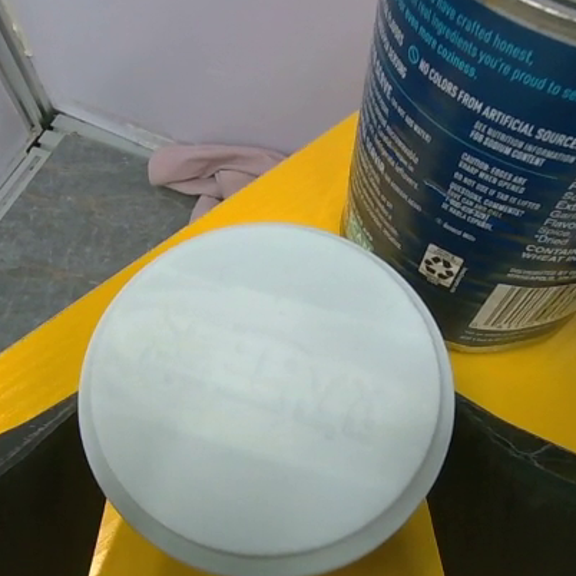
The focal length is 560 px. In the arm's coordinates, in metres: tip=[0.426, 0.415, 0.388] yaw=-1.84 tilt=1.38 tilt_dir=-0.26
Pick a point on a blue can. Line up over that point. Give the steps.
Blue can: pixel (539, 122)
Spot straight below the gripper: (263, 395)
Error right in the image ≈ 0.049 m
Error up in the image ≈ 0.020 m
Image right, in the arm's axes = (cos(yaw), sin(yaw)) = (cos(-1.84), sin(-1.84)) = (-0.266, -0.964)
Image up, in the arm's axes = (-sin(yaw), cos(yaw)) = (0.964, -0.266)
Move = error right × image right + error up × image up = 0.049 × (-0.266, -0.964) + 0.020 × (0.964, -0.266) = (0.006, -0.053) m
Goal = tip + move = (0.426, 0.415) + (0.006, -0.053) = (0.432, 0.362) m
Length of the move = √(0.006² + (-0.053)²) = 0.053 m
Lined up already (within 0.02 m)? 0.053 ≥ 0.02, so no
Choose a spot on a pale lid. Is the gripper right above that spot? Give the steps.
Pale lid: pixel (265, 384)
Spot straight below the gripper: (263, 395)
Error right in the image ≈ 0.002 m
Error up in the image ≈ -0.019 m
Image right, in the arm's axes = (cos(yaw), sin(yaw)) = (cos(-1.84), sin(-1.84)) = (-0.266, -0.964)
Image up, in the arm's axes = (-sin(yaw), cos(yaw)) = (0.964, -0.266)
Move = error right × image right + error up × image up = 0.002 × (-0.266, -0.964) + (-0.019) × (0.964, -0.266) = (-0.019, 0.003) m
Goal = tip + move = (0.426, 0.415) + (-0.019, 0.003) = (0.407, 0.418) m
Length of the move = √((-0.019)² + 0.003²) = 0.019 m
Lined up (within 0.02 m)? 0.019 < 0.02, so yes
